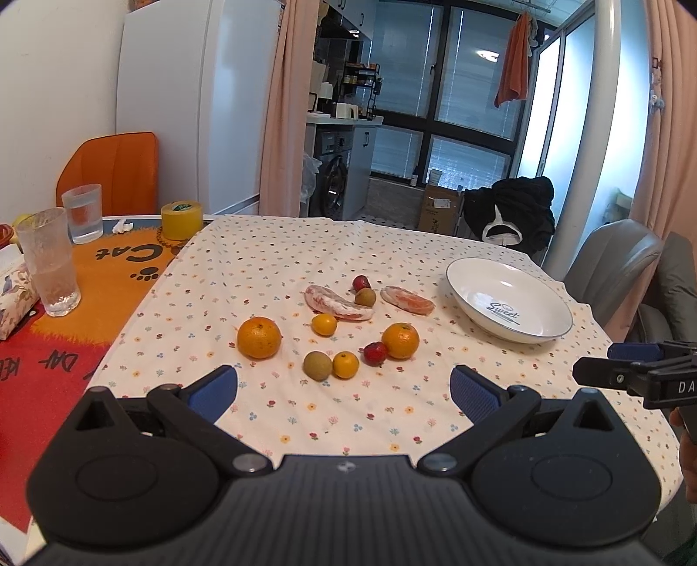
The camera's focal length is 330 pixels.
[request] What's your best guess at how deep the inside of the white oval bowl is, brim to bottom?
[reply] approx. 3 cm
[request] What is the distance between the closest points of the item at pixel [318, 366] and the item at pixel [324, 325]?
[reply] approx. 5 cm
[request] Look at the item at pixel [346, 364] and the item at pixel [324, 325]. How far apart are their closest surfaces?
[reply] approx. 5 cm
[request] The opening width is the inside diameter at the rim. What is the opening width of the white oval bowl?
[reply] approx. 20 cm
